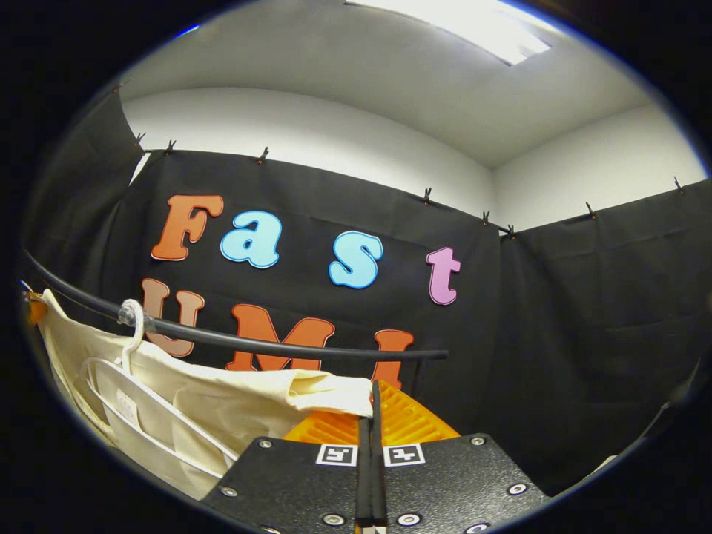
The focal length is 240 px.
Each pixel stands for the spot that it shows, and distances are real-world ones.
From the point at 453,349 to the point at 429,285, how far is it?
0.35 m

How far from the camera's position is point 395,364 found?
87.6cm

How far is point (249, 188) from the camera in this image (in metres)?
0.91

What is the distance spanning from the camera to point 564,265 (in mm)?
810

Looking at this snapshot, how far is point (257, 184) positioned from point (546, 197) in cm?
208.1

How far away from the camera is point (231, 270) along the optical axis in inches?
31.91

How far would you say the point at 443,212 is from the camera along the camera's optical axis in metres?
1.14

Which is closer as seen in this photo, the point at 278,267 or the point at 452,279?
the point at 278,267

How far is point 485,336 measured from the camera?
38.73 inches

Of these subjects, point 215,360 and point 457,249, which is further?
point 457,249

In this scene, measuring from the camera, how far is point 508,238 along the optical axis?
118.1cm

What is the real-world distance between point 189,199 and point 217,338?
3.081ft

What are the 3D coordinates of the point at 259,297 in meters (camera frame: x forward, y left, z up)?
(0.820, 0.356, -0.127)

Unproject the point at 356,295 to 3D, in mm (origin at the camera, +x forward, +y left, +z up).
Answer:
(910, -1, -125)

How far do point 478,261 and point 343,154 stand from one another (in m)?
1.15

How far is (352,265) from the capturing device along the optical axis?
936mm

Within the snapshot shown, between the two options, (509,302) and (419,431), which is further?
(509,302)
